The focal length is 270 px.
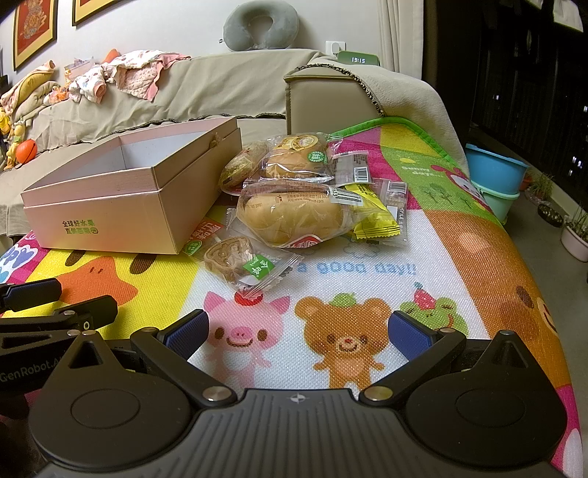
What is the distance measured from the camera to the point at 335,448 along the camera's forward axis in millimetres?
41

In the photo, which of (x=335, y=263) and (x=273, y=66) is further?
(x=273, y=66)

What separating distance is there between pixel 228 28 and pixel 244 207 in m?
1.204

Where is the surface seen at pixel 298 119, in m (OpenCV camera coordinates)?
(-0.001, -0.215, 0.416)

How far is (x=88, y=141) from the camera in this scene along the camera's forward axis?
3.321ft

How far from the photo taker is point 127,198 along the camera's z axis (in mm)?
167

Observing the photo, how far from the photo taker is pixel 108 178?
0.159m

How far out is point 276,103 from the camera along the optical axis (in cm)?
93.9

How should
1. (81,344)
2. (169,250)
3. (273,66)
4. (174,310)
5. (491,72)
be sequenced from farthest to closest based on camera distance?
(491,72)
(273,66)
(169,250)
(174,310)
(81,344)

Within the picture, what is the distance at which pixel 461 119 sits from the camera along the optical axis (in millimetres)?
762

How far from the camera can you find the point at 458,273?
0.618 ft

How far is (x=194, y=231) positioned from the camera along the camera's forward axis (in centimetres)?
22.7

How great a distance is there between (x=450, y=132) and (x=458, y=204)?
0.645ft

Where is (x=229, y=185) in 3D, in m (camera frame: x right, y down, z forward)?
(-0.068, -0.063, 0.255)

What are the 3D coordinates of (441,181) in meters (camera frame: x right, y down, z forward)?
(0.188, -0.091, 0.322)

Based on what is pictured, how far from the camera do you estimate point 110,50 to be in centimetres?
96.0

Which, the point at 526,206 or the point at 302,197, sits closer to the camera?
the point at 302,197

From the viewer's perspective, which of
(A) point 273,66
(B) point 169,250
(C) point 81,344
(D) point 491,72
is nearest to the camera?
(C) point 81,344

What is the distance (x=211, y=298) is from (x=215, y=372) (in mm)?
55

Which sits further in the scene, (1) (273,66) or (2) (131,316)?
(1) (273,66)

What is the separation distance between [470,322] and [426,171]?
26.0 cm

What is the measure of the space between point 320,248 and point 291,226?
0.133 feet

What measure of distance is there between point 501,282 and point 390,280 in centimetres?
10.0
